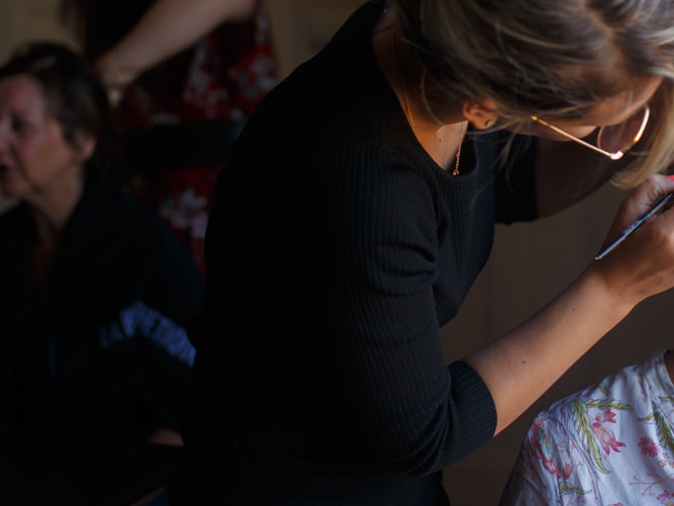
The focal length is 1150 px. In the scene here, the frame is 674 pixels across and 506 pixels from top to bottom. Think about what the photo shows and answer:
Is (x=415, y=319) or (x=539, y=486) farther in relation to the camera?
(x=539, y=486)

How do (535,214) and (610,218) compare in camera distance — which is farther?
(610,218)

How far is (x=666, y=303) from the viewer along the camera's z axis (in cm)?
308

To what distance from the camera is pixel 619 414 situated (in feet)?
4.22

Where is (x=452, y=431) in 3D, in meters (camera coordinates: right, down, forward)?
(0.11, 0.16, 1.06)

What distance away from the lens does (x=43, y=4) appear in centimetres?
391

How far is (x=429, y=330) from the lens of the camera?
1044 millimetres

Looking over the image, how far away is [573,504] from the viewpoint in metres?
1.23

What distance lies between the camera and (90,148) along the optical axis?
2.07 m

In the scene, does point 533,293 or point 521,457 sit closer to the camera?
point 521,457

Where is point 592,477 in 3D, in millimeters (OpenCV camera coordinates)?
(277, 244, 1236)

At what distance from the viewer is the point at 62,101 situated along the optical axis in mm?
2049

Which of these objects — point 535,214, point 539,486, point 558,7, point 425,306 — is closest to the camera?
point 558,7

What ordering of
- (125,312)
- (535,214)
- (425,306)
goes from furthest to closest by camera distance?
1. (125,312)
2. (535,214)
3. (425,306)

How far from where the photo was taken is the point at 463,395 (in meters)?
1.07

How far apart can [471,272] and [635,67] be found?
417 mm

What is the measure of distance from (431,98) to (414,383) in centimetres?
26

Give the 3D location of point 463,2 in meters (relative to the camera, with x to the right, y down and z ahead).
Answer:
(0.10, -0.20, 0.90)

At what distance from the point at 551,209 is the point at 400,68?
1.59ft

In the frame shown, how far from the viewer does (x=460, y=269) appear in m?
1.22

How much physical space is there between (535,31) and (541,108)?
73mm

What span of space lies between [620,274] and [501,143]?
39cm

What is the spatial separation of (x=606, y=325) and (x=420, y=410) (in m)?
0.21
